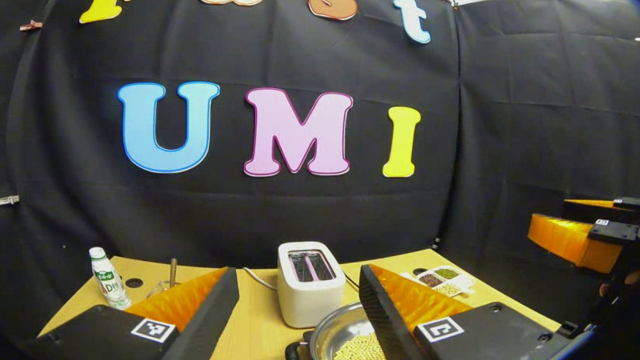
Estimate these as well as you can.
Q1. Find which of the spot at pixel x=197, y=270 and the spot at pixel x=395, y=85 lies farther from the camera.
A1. the spot at pixel x=395, y=85

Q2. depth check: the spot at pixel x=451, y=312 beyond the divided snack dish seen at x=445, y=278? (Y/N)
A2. N

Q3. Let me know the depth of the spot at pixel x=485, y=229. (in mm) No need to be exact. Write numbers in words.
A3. nine hundred millimetres

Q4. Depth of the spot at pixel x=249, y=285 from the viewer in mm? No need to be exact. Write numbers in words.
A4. six hundred forty-one millimetres

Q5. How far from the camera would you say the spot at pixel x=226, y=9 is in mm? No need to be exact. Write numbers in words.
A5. six hundred seventeen millimetres

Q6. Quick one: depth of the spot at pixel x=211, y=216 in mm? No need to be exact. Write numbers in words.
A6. seven hundred fifty-eight millimetres

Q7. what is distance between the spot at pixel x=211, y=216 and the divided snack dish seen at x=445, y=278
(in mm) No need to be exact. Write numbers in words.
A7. seven hundred fifty-two millimetres

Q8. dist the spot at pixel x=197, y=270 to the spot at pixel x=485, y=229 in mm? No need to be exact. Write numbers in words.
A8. one thousand one hundred three millimetres

